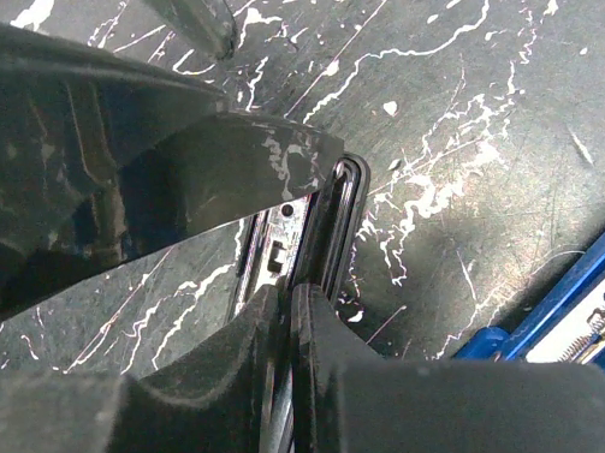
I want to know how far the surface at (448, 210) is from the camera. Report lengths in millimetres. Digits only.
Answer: 162
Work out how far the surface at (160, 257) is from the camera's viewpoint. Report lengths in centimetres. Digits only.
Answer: 19.4
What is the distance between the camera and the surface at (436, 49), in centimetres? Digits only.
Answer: 16.5
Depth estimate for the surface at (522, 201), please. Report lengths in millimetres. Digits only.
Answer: 155
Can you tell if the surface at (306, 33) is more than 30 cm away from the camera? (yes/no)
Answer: no
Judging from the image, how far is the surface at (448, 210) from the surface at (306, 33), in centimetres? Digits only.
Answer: 8.5
